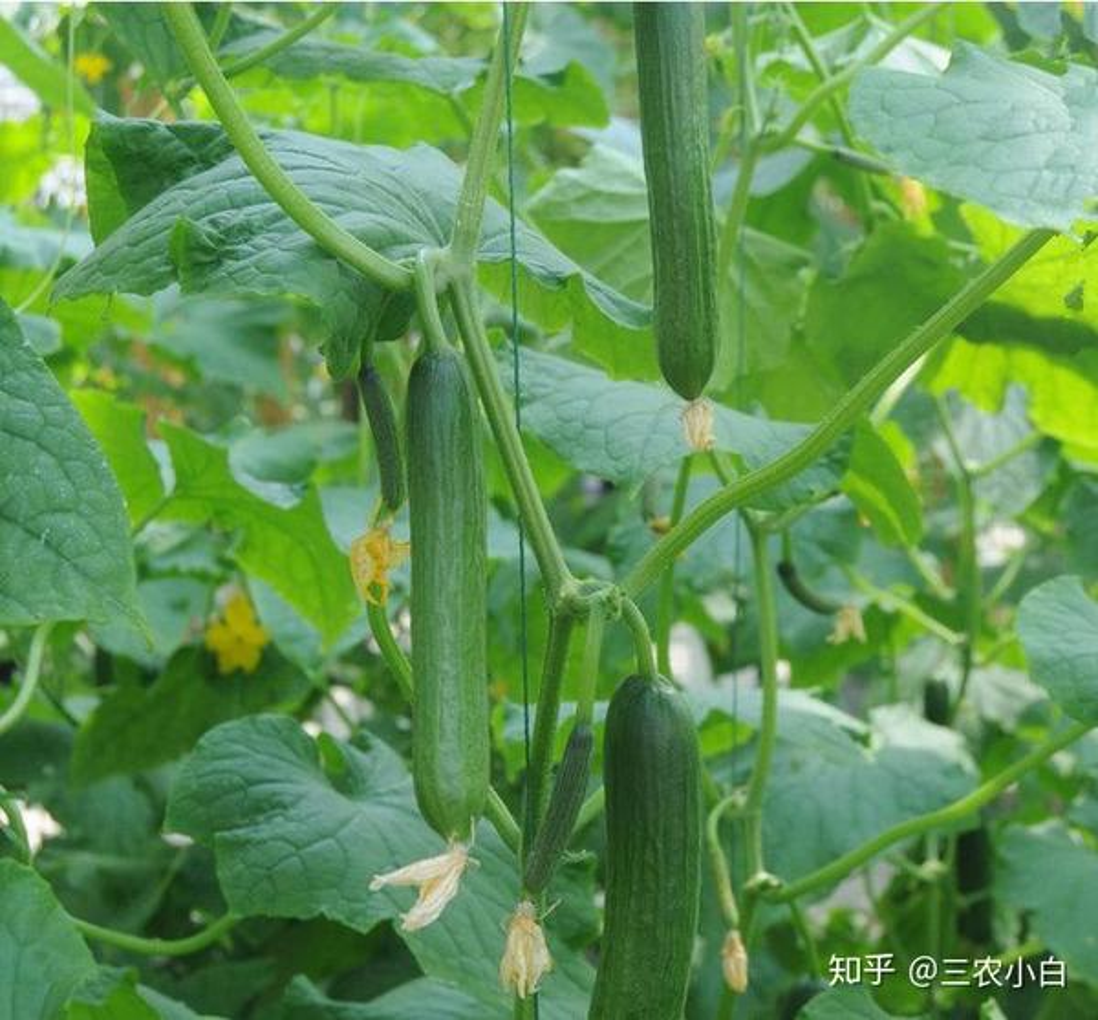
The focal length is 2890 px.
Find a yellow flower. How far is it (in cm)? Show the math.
Pixel: (524, 953)
Edge pixels: (522, 997), (527, 900)
Size in the image = √((527 − 522)² + (997 − 900)²) = 97 px
Real size ≈ 3.0 cm
Depth = focal length × real size / size in the image = 2890 × 3.0 / 97 = 89.4 cm
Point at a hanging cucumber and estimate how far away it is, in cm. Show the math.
Pixel: (447, 596)
Edge pixels: (436, 343), (454, 837)
Size in the image = √((454 − 436)² + (837 − 343)²) = 494 px
Real size ≈ 15.1 cm
Depth = focal length × real size / size in the image = 2890 × 15.1 / 494 = 88.3 cm
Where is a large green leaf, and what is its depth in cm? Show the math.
Pixel: (271, 246)
Edge pixels: (90, 196), (645, 312)
Size in the image = √((645 − 90)² + (312 − 196)²) = 567 px
Real size ≈ 19.2 cm
Depth = focal length × real size / size in the image = 2890 × 19.2 / 567 = 97.9 cm
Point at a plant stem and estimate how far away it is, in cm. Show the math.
Pixel: (835, 416)
Edge pixels: (626, 592), (1051, 233)
Size in the image = √((1051 − 626)² + (592 − 233)²) = 556 px
Real size ≈ 18.8 cm
Depth = focal length × real size / size in the image = 2890 × 18.8 / 556 = 97.7 cm
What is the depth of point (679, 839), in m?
0.92
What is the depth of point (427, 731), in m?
0.87
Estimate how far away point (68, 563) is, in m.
0.89
